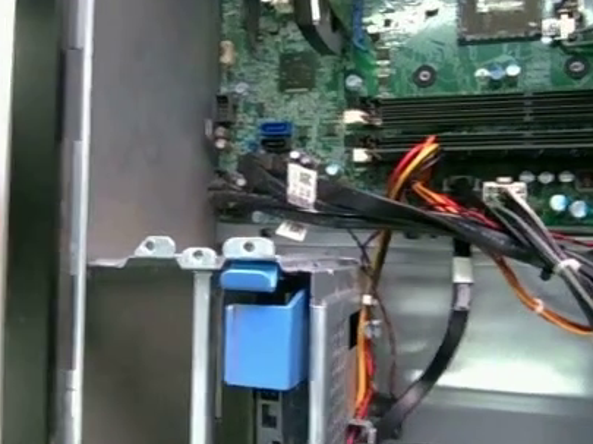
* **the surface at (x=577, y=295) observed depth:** 22 cm
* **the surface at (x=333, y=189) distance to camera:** 25 cm
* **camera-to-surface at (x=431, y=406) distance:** 32 cm
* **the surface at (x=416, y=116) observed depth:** 30 cm
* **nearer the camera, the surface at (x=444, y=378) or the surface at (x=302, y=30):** The surface at (x=302, y=30)
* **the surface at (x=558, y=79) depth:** 29 cm
